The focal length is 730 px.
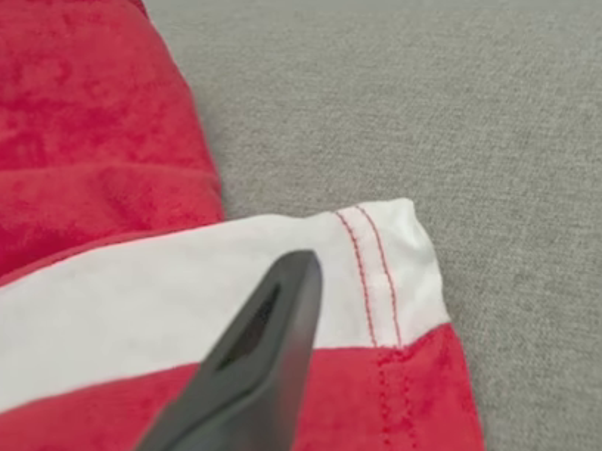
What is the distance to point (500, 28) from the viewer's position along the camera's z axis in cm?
28.8

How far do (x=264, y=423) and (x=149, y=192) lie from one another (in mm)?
120

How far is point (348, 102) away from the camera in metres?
0.26

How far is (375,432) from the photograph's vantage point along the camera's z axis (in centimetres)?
13.9

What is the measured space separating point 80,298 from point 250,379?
0.09 metres

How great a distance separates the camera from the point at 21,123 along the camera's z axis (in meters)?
0.21

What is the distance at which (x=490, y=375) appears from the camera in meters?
0.15

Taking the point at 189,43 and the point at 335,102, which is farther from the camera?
the point at 189,43

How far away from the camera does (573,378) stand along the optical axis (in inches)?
5.77

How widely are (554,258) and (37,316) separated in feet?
0.38

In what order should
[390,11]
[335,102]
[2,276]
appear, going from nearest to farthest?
[2,276] < [335,102] < [390,11]

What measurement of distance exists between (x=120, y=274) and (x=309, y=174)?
79 mm

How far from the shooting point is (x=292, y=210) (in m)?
0.21

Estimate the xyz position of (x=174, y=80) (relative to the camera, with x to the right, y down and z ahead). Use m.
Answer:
(-0.039, -0.047, 0.243)

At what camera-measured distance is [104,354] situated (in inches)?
5.88

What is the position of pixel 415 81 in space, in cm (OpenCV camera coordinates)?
(4.1, -5.2, 26.0)

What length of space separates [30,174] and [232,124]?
0.279ft

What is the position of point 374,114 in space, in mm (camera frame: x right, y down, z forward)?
(25, -38, 247)

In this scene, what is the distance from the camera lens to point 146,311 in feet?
0.51

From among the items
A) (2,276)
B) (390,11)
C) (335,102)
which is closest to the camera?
(2,276)

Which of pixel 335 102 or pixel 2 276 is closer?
pixel 2 276

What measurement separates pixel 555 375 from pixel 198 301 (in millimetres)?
76
